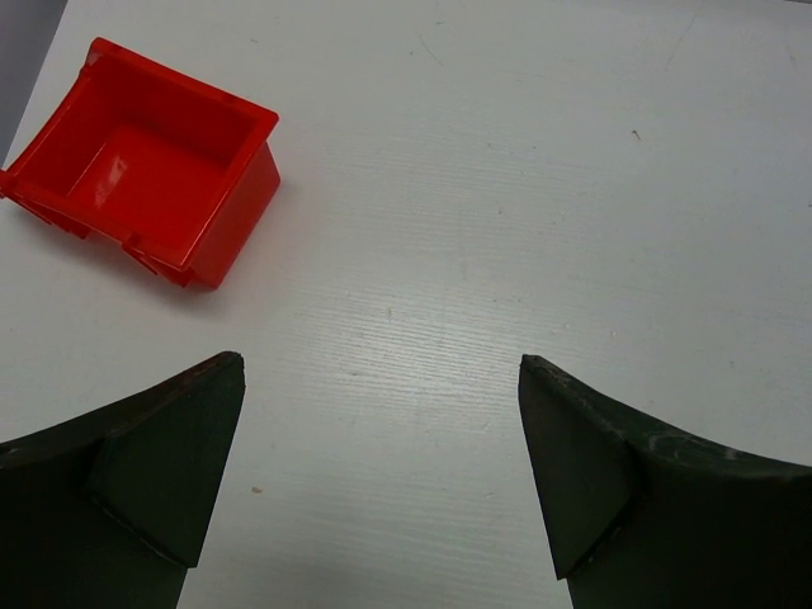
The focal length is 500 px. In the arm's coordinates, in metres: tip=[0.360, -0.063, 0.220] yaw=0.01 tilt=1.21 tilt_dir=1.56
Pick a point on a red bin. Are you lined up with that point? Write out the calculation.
Red bin: at (141, 178)
Going straight down, the gripper lands at: (370, 428)
Gap right in the image ~ -0.185 m
Gap up in the image ~ 0.189 m
Image right, in the arm's axes = (cos(yaw), sin(yaw)) = (cos(0.01), sin(0.01)) = (1.000, 0.010)
Image up, in the arm's axes = (-sin(yaw), cos(yaw)) = (-0.010, 1.000)
Move = gap right * image right + gap up * image up = -0.185 * (1.000, 0.010) + 0.189 * (-0.010, 1.000) = (-0.187, 0.187) m
Goal = tip + move = (0.360, -0.063) + (-0.187, 0.187) = (0.173, 0.124) m
Length of the move = sqrt((-0.187)**2 + 0.187**2) = 0.264 m
Lined up (within 0.02 m)? 0.264 >= 0.02, so no
